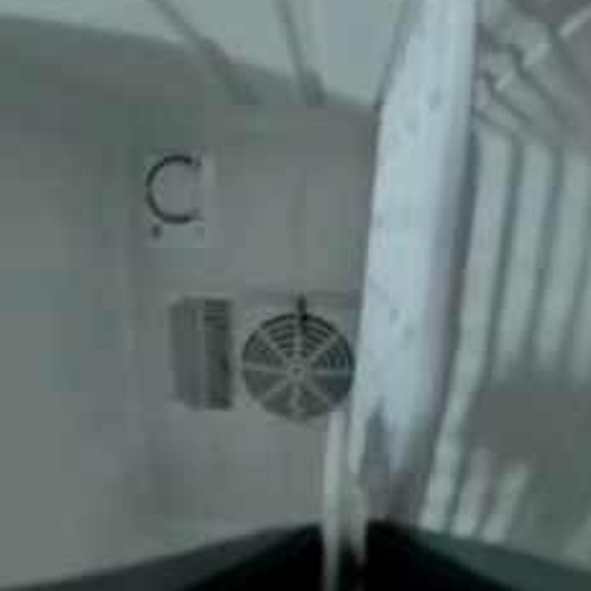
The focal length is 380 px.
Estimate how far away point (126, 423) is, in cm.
27.8
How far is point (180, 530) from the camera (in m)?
0.313
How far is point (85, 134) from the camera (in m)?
0.188
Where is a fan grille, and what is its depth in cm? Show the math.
Position in the image: (295, 356)
Opposite edges: (259, 326), (336, 404)
Apparent span = √((336 - 259)² + (404 - 326)²) = 110 px
Real span ≈ 8.0 cm
Depth = focal length · real span / apparent span = 380 · 8.0 / 110 = 27.6 cm
